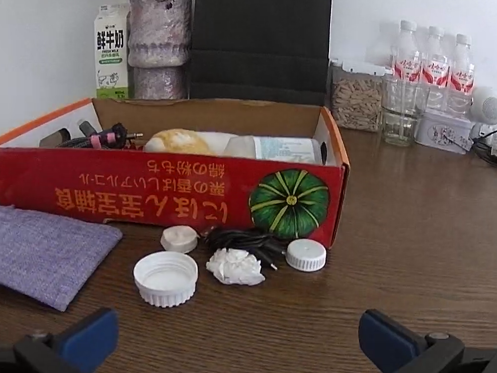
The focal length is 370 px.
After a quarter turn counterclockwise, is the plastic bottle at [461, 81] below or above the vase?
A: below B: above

B

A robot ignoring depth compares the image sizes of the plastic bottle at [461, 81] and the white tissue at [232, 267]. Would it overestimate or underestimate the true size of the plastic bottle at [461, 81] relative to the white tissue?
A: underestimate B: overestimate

A

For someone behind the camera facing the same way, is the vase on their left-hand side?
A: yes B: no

A

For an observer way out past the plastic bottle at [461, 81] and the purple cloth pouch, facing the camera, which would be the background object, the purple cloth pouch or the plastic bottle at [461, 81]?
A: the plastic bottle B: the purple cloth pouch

B

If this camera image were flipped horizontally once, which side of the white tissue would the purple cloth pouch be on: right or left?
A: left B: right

B

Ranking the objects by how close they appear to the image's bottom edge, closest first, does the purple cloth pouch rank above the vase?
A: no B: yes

B

